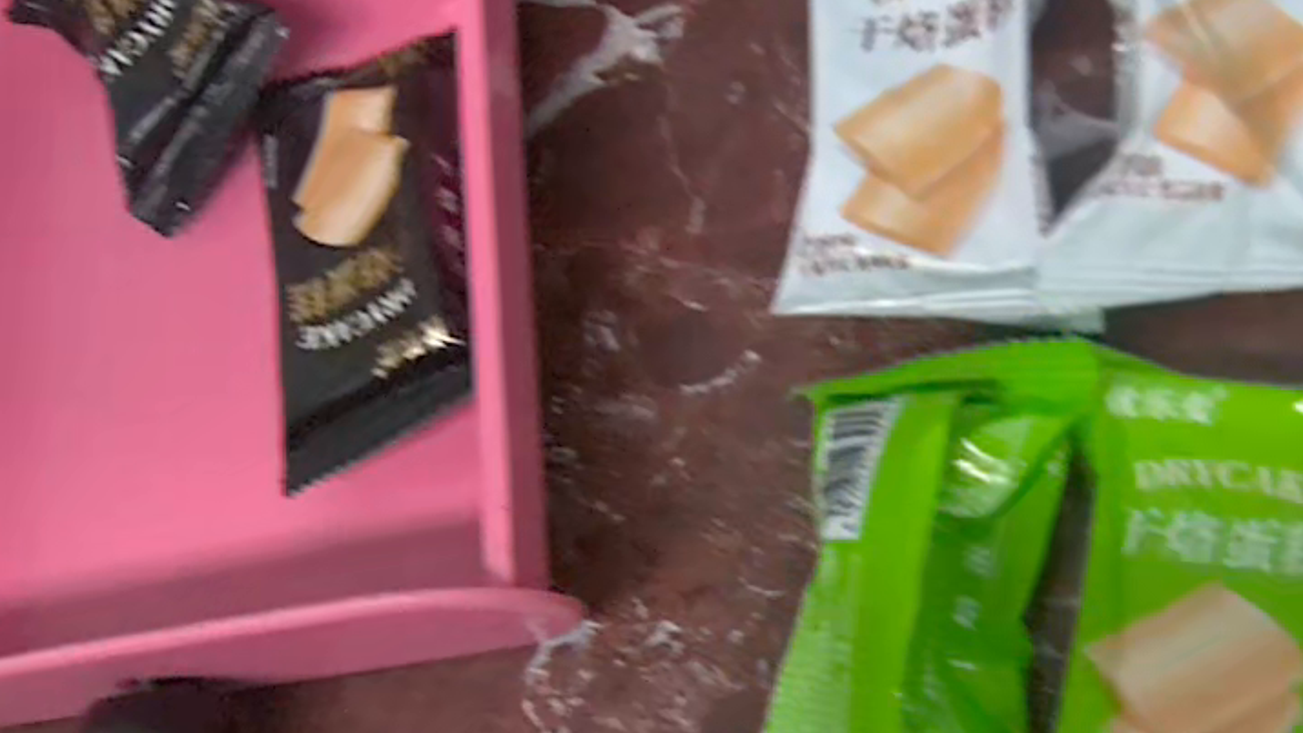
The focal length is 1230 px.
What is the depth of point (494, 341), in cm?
20.4
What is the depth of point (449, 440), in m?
0.24
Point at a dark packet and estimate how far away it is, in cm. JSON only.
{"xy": [181, 48], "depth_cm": 25.6}
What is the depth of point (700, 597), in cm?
22.3
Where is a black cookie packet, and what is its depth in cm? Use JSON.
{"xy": [363, 177], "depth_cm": 23.9}
